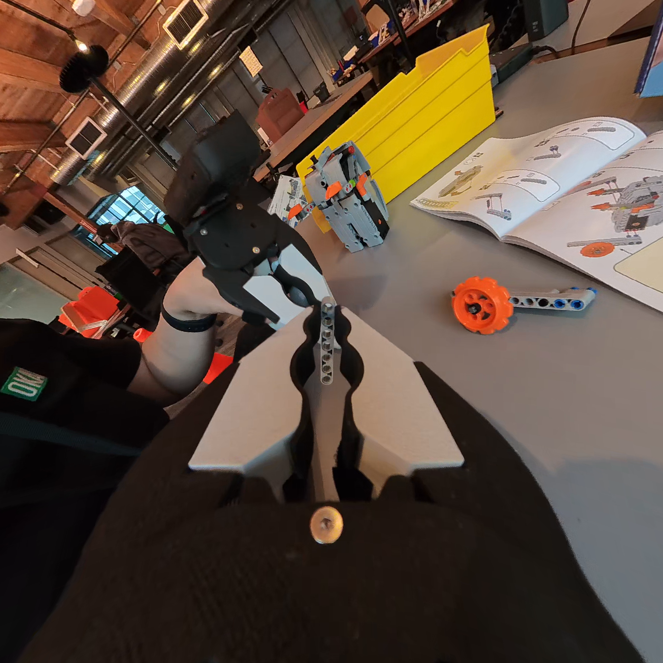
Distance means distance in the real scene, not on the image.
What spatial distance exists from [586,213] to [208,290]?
0.314m

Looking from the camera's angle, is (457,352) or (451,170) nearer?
(457,352)

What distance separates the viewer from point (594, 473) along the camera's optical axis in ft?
0.402

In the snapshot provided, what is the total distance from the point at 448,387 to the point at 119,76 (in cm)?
757.9

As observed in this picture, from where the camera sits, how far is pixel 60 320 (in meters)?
2.454

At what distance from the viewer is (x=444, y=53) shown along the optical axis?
41.7 cm

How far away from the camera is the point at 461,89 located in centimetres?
35.7

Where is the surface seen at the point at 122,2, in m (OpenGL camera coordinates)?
(-3.202, 5.042, -4.260)

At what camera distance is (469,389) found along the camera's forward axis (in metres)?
0.179

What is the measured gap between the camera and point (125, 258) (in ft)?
6.767

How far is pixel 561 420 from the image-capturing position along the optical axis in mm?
141

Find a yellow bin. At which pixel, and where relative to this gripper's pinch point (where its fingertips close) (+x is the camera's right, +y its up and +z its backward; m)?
(412, 122), offset (0.110, 0.265, -0.216)

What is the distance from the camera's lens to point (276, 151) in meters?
1.696

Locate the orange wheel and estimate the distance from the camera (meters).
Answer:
(481, 310), 0.190 meters

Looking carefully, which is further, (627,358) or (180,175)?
(180,175)

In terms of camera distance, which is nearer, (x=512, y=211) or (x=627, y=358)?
(x=627, y=358)

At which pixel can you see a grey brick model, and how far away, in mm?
(348,201), 335 mm

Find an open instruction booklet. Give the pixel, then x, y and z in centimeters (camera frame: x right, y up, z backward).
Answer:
[556,186], at (18.7, 12.0, -23.1)

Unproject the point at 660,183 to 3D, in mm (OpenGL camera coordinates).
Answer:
(211, 95, -179)

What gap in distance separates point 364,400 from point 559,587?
0.050 m

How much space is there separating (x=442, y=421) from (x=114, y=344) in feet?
1.448
